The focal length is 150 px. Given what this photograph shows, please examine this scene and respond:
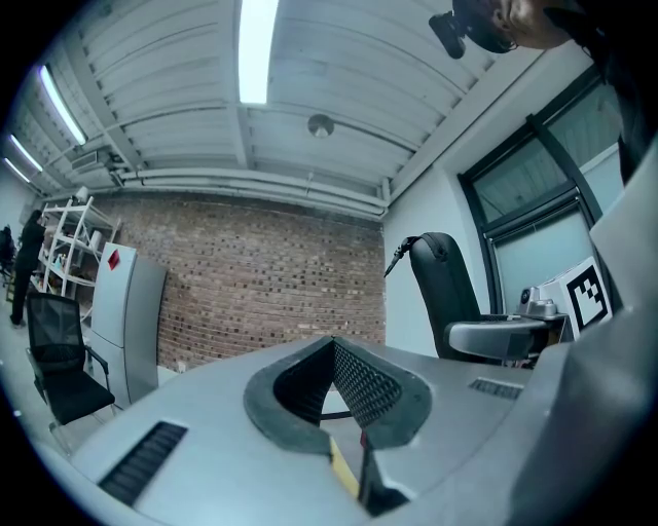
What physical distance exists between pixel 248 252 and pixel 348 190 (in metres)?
1.29

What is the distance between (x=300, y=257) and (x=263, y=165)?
1266 mm

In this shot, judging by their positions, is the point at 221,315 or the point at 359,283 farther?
the point at 359,283

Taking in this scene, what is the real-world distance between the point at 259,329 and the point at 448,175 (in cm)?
241.3

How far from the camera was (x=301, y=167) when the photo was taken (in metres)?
1.74

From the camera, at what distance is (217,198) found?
5.325 ft

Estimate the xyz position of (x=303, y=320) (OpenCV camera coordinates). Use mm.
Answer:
(-290, 630, 1555)

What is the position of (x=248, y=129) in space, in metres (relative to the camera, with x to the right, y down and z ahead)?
(-0.830, -1.306, 1.164)

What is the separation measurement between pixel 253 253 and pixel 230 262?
266 millimetres

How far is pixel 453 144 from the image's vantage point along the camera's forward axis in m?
1.00

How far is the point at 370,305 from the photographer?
179.9 centimetres

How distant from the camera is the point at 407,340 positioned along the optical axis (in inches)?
54.71

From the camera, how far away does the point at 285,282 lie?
1.61 metres

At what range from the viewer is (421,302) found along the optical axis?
1329 millimetres

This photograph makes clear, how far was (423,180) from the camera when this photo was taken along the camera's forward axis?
145.3cm

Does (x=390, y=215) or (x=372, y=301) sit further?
(x=390, y=215)

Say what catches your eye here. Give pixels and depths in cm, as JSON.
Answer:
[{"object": "case", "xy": [444, 284], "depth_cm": 13.3}]

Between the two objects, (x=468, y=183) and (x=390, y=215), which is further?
(x=390, y=215)
